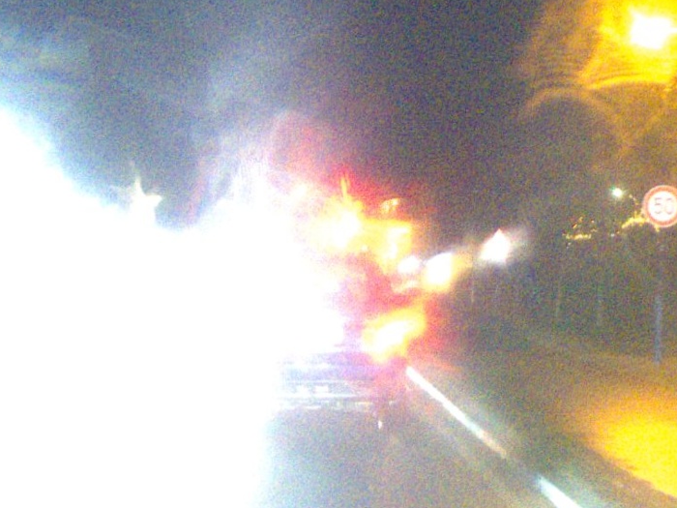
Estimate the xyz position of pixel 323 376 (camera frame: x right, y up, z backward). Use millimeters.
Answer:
(-128, -1033, -13730)

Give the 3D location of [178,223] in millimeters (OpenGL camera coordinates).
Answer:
(-1403, 262, -13670)

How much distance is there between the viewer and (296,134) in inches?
545

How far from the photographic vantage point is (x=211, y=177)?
13584 millimetres

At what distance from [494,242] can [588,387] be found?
40.4 m

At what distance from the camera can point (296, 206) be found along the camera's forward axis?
13.8 meters

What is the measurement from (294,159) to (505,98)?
168ft

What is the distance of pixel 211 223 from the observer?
13.7m

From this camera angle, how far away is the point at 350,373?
1376 cm

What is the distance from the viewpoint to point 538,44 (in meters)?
23.9

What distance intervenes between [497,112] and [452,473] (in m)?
52.7

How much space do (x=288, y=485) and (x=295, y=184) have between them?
3.39m

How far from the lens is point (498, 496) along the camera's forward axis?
1094 centimetres

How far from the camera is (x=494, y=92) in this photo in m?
64.0

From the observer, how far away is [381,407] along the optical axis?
13.8 m

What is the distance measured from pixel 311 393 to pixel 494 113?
168 feet

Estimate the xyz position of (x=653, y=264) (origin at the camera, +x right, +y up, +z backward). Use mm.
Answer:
(4795, -157, -23818)

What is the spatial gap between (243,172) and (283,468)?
283 centimetres
